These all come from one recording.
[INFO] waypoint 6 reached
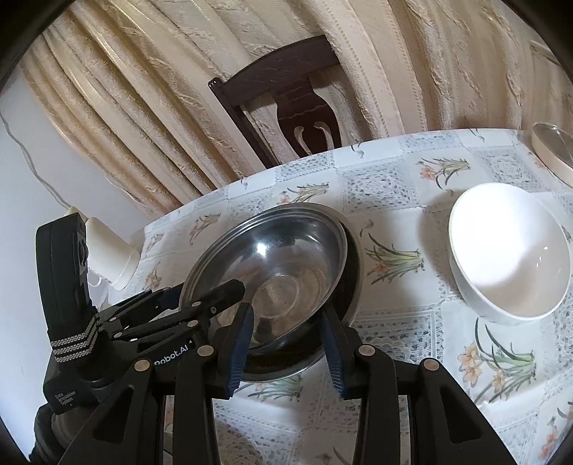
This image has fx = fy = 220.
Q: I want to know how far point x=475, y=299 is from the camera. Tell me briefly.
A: Roughly 9.9 cm.
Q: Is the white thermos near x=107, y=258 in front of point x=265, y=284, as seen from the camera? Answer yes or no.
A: No
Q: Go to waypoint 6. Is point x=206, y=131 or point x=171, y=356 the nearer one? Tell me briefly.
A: Point x=171, y=356 is closer.
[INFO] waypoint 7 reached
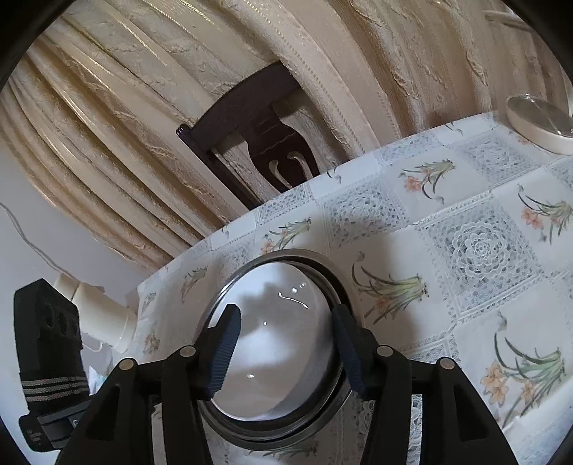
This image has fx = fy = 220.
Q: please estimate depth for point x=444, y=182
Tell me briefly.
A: Estimated at 19.0 cm.
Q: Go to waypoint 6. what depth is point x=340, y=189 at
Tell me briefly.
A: Somewhere near 27.6 cm.
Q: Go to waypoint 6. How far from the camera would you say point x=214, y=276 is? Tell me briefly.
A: Maybe 21.3 cm.
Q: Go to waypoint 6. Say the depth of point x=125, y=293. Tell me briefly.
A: It's about 42.1 cm away.
